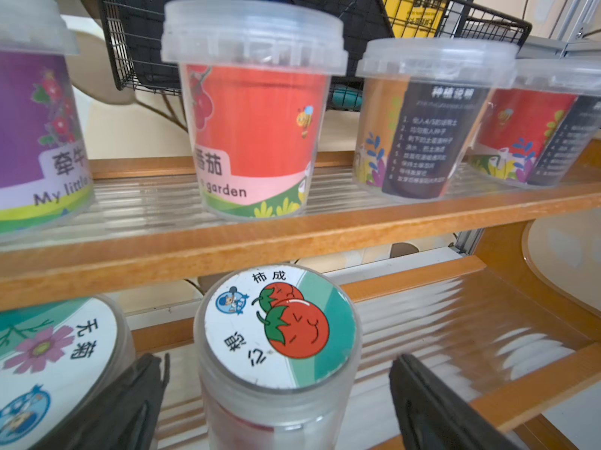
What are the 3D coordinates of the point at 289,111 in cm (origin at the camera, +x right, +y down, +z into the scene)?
(-0.4, -3.7, 8.7)

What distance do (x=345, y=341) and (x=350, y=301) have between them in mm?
25

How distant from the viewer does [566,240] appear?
28.8 centimetres

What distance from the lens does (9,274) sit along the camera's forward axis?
58 mm

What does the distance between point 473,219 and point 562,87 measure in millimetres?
99

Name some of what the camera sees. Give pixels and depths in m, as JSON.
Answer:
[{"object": "flower-lid container", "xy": [16, 370], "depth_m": 0.088}, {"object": "tomato lid", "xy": [277, 332], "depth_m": 0.118}]

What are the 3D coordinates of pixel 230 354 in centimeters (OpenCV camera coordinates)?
(-3.1, 5.2, 10.5)

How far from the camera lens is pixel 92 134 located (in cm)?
28.9

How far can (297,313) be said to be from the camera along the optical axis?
5.09 inches

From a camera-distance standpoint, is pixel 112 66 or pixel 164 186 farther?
pixel 112 66

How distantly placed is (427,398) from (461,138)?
106mm

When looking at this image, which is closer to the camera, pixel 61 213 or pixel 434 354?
pixel 61 213

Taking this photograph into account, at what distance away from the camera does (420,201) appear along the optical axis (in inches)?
5.53

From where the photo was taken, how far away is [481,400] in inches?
7.64

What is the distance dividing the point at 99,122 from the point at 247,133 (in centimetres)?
31.7

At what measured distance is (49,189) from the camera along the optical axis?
0.267 feet

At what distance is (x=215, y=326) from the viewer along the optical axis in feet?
0.379
